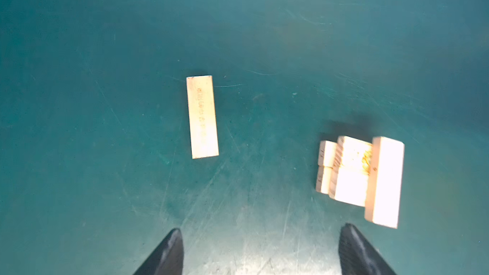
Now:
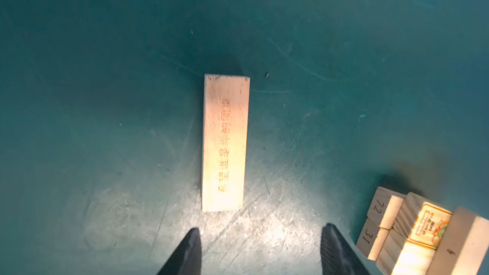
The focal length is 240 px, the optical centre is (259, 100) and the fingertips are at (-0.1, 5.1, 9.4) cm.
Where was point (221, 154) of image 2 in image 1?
[200, 120]
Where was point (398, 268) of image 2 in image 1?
[340, 189]
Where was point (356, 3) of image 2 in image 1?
[273, 30]
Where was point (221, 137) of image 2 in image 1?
[198, 110]
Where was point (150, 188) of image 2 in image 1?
[160, 150]
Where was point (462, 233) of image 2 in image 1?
[377, 152]
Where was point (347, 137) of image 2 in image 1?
[287, 109]
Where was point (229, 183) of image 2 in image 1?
[208, 138]
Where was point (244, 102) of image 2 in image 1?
[210, 89]
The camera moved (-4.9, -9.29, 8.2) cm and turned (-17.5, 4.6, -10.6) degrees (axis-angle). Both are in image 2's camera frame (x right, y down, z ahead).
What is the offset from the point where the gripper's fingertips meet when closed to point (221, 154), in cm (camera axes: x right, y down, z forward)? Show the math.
In image 1: (200, 120)
Lens distortion: small
Without the rotation = (200, 120) rotated by (17.5, -4.6, 10.6) degrees = (181, 32)
Shift in y = 32 − 154 = -122 px
Pixels from centre = 32 − 100 = -68 px
Depth = (focal length × move down − pixels from centre × move ahead) ÷ shift = (240 × (-9.29) − (-68) × 8.2) ÷ (-122) = (-2229.6 − (-557.6)) ÷ (-122) = -1672 ÷ (-122) = 13.7 cm
Right of the camera ≈ -2.2 cm
Down from the camera ≈ 2.8 cm
Offset = (right, down, depth) − fingertips = (-2.2, 2.8, 13.7) − (-0.1, 5.1, 9.4) = (-2.1, -2.3, 4.3) cm
Would the fingertips close on that exact spot? no
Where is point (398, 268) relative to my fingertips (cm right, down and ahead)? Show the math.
In image 1: (340, 189)
Lens distortion: small
Without the rotation = (340, 189) rotated by (17.5, -4.6, 10.6) degrees = (305, 122)
Shift in y = 122 − 268 = -146 px
Pixels from centre = 122 − 100 = 22 px
Depth = (focal length × move down − pixels from centre × move ahead) ÷ shift = (240 × (-9.29) − 22 × 8.2) ÷ (-146) = (-2229.6 − 180.4) ÷ (-146) = -2410 ÷ (-146) = 16.5 cm
Right of the camera ≈ 9.6 cm
Down from the camera ≈ 10.7 cm
Offset = (right, down, depth) − fingertips = (9.6, 10.7, 16.5) − (-0.1, 5.1, 9.4) = (9.7, 5.6, 7.1) cm
Would the fingertips close on that exact spot? no
